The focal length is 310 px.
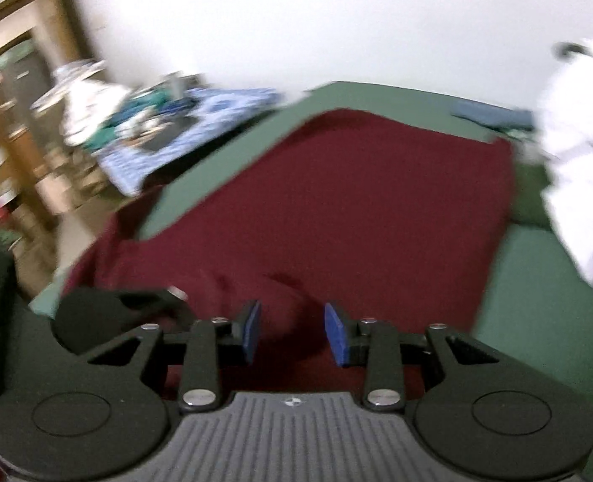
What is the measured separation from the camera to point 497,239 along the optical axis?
27.4 cm

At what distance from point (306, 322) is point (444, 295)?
4.62 inches

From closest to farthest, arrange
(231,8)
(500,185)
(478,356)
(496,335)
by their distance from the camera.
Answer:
(478,356)
(496,335)
(500,185)
(231,8)

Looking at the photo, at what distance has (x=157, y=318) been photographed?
17.3 cm

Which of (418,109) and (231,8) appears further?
(231,8)

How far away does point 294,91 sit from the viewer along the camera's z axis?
0.813 metres

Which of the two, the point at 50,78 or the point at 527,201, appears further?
the point at 50,78

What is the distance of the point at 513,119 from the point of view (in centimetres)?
38.4

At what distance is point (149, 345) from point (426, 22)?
0.662 meters

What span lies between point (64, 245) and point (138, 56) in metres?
1.559

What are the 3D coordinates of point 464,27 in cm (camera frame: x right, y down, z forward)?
(31.4, -39.4, 42.0)

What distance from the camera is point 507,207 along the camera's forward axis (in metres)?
0.284

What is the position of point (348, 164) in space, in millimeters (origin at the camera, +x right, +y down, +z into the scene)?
(70, -103, 412)

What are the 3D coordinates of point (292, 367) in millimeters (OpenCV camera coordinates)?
(-3, 98, 230)

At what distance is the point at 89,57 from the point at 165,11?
1.076 meters

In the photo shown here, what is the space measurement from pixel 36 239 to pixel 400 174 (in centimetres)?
239.3

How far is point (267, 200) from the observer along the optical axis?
39.2 cm

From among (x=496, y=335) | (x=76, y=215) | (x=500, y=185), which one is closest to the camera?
(x=496, y=335)

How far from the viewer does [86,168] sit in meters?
1.122

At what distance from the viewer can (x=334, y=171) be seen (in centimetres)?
40.6

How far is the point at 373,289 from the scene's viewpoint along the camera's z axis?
262 mm

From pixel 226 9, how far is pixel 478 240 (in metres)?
0.905
